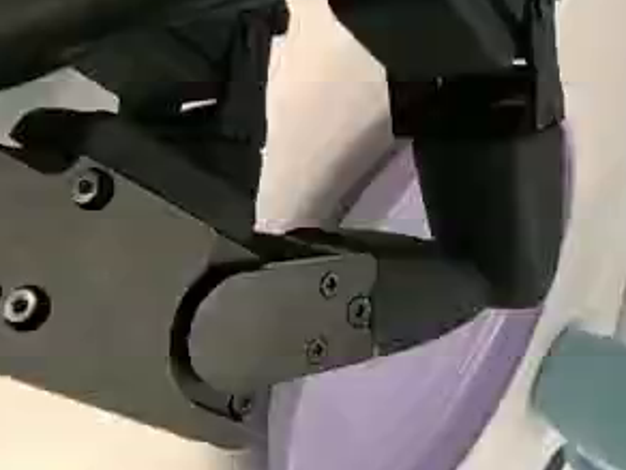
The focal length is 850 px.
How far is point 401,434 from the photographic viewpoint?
1.282 ft

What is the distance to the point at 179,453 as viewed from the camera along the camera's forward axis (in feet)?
0.906

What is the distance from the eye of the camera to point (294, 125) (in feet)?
0.841

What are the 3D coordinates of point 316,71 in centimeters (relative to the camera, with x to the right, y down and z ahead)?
(0.1, -4.9, 25.4)

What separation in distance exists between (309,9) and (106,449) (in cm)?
13.5

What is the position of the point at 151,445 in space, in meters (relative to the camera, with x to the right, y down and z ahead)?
(-0.046, 0.061, 0.263)

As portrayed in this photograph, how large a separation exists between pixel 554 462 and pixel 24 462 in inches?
20.40

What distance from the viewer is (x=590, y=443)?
20.34 inches

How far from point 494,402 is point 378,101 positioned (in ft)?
0.629

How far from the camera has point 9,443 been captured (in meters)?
0.220

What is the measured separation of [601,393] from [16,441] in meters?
0.383

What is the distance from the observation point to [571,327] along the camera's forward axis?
1.821 ft

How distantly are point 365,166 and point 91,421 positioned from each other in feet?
0.392

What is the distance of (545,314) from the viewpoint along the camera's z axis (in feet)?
1.667

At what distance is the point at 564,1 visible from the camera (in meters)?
0.361

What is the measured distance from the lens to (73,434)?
9.29 inches

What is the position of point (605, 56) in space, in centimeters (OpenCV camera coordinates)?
(15.6, -9.5, 43.1)
